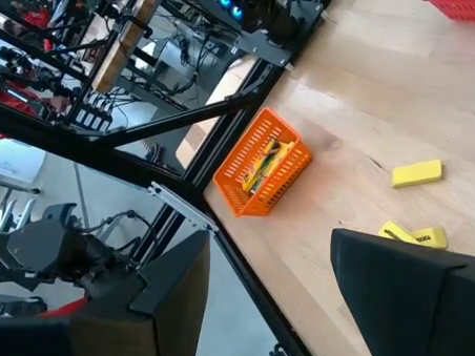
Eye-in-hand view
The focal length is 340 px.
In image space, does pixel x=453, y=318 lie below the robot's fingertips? Yes.
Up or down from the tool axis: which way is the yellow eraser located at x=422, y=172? It's down.
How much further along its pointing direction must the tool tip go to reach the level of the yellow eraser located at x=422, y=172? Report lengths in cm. Around 27.0 cm to go.
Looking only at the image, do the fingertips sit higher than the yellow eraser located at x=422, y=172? No.
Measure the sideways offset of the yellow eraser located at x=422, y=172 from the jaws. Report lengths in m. Just about 0.192 m right.
